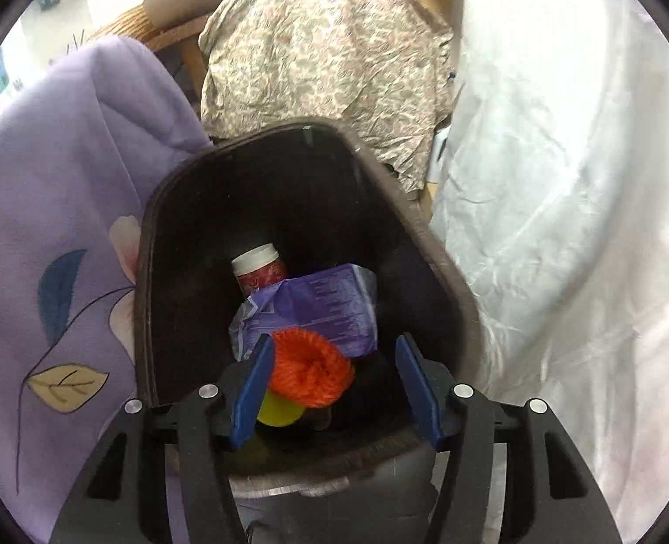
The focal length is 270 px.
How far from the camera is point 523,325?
10.64 inches

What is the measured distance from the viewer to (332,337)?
0.282 metres

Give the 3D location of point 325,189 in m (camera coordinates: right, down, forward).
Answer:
(-0.011, -0.094, 0.300)

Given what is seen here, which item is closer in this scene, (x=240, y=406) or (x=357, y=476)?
(x=240, y=406)

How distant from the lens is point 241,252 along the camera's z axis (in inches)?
14.37

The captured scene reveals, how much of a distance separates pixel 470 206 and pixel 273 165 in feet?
0.904

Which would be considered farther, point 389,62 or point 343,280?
point 389,62

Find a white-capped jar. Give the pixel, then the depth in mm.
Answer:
(258, 268), 334 mm

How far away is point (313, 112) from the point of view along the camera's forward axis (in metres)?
0.565

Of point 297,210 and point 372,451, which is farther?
point 297,210

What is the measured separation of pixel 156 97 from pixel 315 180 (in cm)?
20.4

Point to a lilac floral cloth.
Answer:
(63, 206)

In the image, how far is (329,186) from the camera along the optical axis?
292 mm

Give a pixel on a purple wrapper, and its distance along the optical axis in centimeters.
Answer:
(318, 307), 29.1 centimeters

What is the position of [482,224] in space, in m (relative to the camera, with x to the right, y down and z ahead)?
(0.204, -0.066, 0.330)

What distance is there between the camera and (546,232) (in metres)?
0.214

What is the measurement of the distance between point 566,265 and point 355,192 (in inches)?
8.77

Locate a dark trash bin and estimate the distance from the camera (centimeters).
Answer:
(445, 268), 14.8 centimeters

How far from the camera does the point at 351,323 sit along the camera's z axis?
0.914ft

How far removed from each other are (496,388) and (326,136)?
0.379m

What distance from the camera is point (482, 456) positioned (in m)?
0.046
